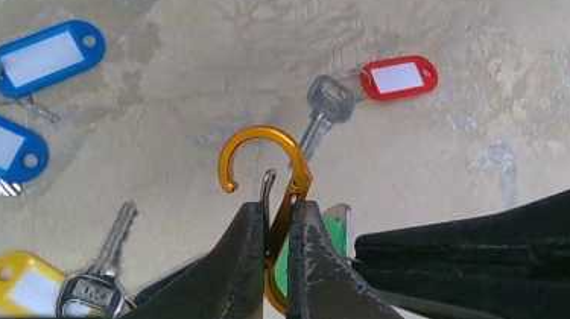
How wide is the red tag at (406, 76) where the fingers would close on it? Tell me briefly. Just about 2 centimetres.
What's the range from the camera to the yellow tag at (22, 284)? Tell me briefly. Close to 23 centimetres.
How far apart, point to point, are the red tag at (406, 76) and the yellow tag at (22, 284)? Tell me briefly. Straight line: 20 centimetres.
